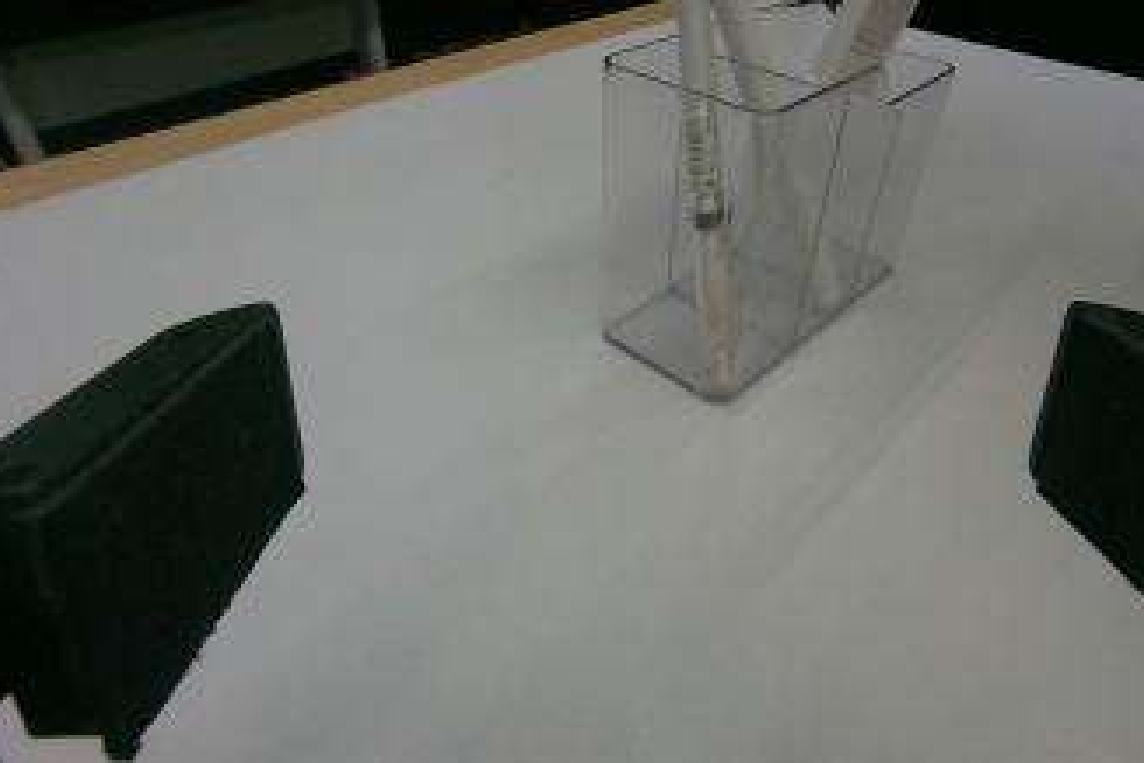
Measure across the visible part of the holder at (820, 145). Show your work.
Real span ≈ 13.3 cm
Edges: (778, 5), (778, 362)
Span in the image = 362 − 5 = 357 px
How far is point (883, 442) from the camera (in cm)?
24.8
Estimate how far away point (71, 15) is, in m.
1.423
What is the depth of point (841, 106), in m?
0.219
